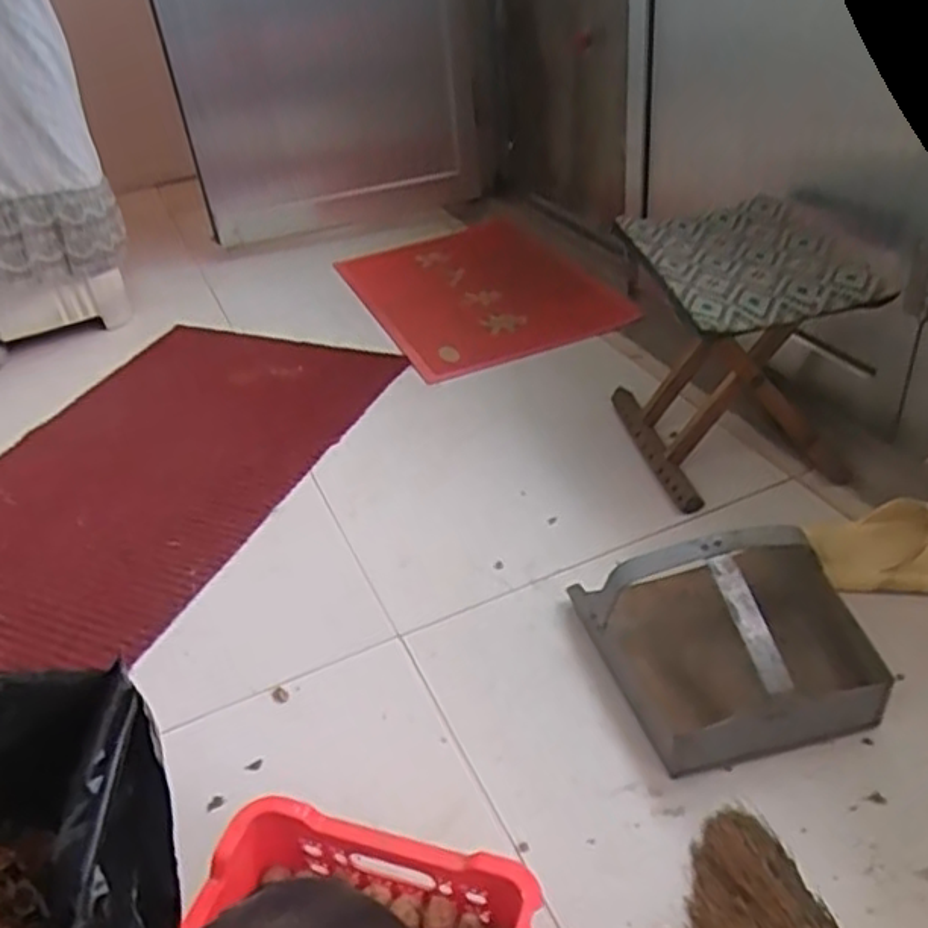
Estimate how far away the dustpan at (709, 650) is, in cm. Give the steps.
Edge pixels: (626, 700), (844, 600)
True size: about 25.8 cm
Size in pixels = sqrt((844 - 626)^2 + (700 - 600)^2) = 240 px
Focal length: about 850 px
Distance from the camera = focal length * true size / size in pixels = 850 * 25.8 / 240 = 91.4 cm
